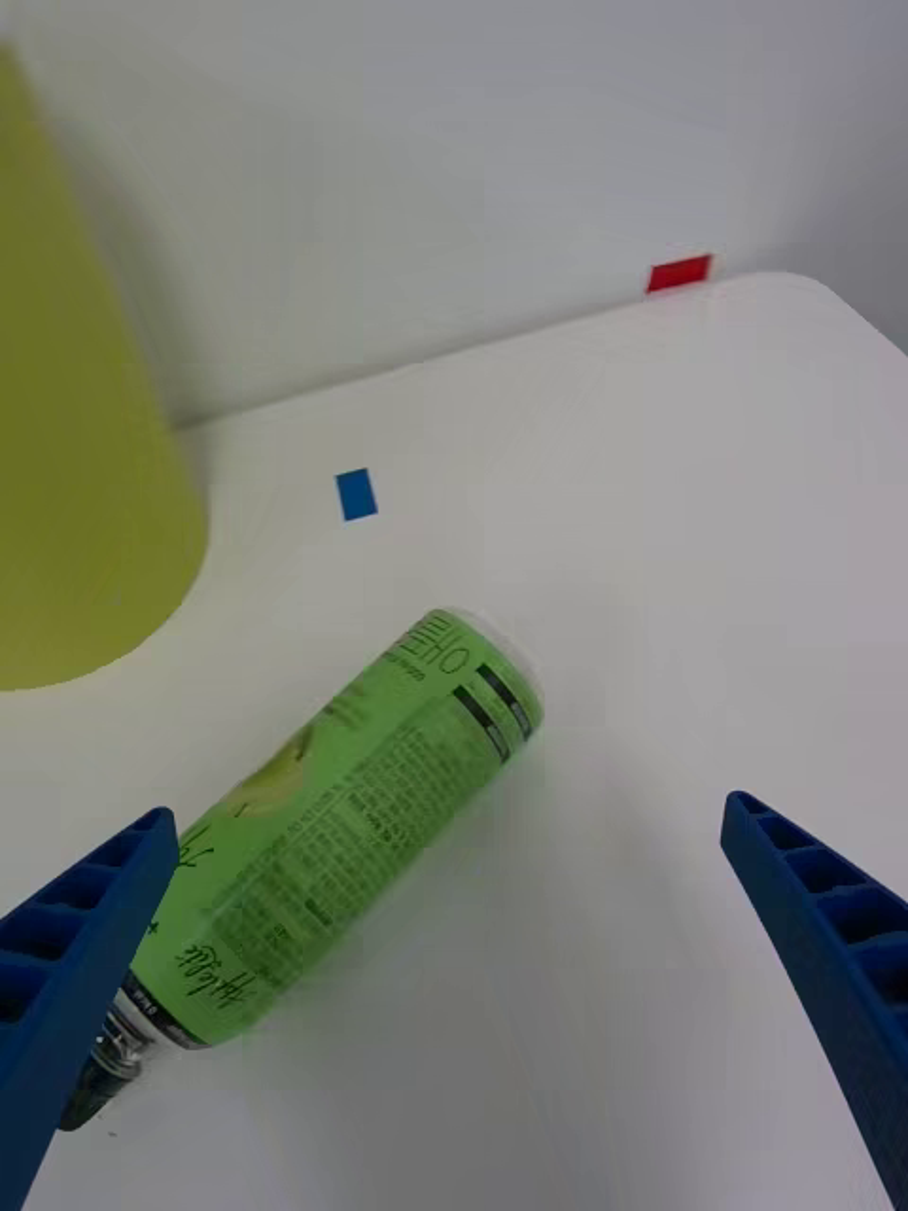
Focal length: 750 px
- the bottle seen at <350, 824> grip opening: 6 cm
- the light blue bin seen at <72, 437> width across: Light blue bin not visible
